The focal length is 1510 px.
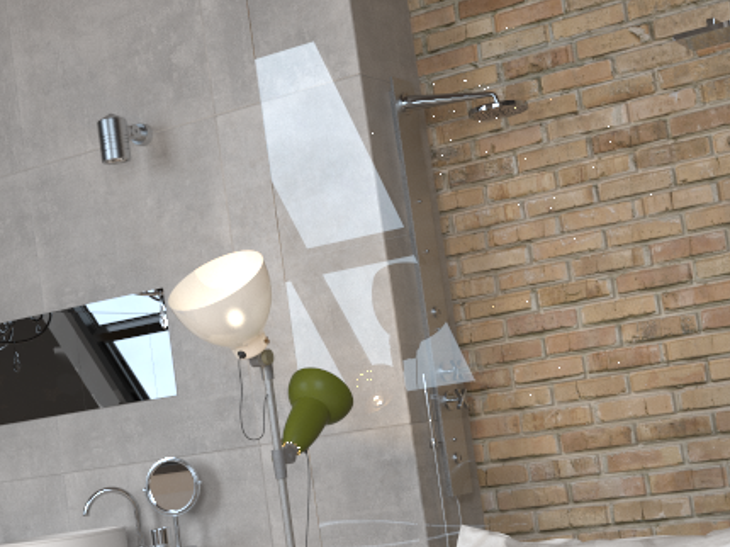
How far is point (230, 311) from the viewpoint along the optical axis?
3.61 m

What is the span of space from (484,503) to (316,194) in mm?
972

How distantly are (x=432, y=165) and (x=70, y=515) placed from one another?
7.22ft

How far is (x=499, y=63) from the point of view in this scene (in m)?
3.93

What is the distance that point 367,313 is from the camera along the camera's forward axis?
13.5ft

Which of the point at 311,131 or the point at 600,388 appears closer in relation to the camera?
the point at 600,388

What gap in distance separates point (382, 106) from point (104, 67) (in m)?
1.65

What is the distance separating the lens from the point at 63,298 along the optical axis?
17.9ft

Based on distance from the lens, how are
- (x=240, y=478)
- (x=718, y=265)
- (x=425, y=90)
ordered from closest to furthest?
1. (x=718, y=265)
2. (x=425, y=90)
3. (x=240, y=478)

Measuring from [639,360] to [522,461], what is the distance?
1.33ft

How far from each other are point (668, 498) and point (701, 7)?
119cm

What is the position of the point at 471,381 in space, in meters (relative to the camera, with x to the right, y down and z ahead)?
(0.28, 0.28, 3.94)

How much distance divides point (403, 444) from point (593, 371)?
575 mm

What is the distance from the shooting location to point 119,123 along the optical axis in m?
5.10

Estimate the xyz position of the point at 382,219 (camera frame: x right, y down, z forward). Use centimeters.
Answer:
(5, -14, 408)

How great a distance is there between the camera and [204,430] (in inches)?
202

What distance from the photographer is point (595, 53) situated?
3.80 m

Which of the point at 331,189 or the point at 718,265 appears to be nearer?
the point at 718,265

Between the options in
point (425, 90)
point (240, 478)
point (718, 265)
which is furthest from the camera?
point (240, 478)

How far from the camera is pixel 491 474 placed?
12.8ft

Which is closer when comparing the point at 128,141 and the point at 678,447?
the point at 678,447

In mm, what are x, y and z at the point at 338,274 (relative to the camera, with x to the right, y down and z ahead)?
(-73, 3, 4147)

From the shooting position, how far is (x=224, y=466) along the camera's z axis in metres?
5.08
